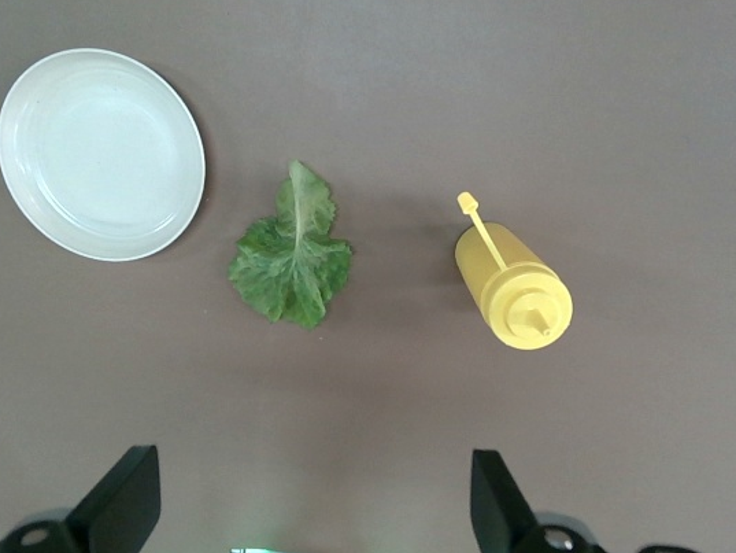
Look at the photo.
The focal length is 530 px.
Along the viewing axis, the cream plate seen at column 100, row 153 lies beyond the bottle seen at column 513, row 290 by 13 cm.
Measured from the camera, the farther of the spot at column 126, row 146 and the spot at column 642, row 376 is the spot at column 642, row 376.
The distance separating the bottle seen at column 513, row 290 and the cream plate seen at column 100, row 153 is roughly 41 cm.
